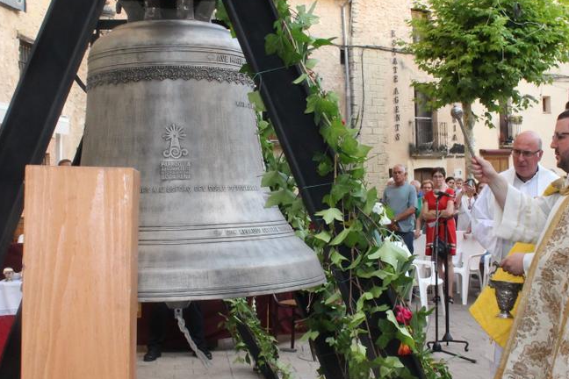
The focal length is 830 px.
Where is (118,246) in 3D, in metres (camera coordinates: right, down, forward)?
(-0.25, 0.08, 1.25)

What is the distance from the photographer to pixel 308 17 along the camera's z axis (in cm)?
238

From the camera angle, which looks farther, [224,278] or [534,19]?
[534,19]

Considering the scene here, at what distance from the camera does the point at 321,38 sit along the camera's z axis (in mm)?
2326

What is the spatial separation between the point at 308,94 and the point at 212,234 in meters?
0.57

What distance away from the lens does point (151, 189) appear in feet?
9.01

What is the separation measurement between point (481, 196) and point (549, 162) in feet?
93.9

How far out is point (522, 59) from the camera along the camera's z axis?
2139 centimetres

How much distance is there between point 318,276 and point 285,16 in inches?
34.1

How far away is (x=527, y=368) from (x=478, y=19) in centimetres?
1907

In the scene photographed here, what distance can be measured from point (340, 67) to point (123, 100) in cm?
2415

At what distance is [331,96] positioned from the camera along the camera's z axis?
7.82 feet

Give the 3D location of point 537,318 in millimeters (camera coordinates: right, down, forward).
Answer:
(1217, 622, 3974)

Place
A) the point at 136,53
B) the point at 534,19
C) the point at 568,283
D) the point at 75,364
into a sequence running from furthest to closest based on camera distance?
the point at 534,19 → the point at 568,283 → the point at 136,53 → the point at 75,364

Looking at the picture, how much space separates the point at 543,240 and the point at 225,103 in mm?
1912

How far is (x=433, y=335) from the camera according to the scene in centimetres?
946

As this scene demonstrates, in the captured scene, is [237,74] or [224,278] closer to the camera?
[224,278]

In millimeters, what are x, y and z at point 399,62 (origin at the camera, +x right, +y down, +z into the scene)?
(3862, -4244, 27694)

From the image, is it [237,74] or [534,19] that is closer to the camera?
[237,74]

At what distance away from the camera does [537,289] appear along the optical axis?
13.1 feet

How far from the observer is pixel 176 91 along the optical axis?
113 inches

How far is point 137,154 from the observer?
111 inches

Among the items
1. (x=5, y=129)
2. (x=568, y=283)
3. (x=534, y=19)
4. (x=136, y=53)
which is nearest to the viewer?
(x=5, y=129)
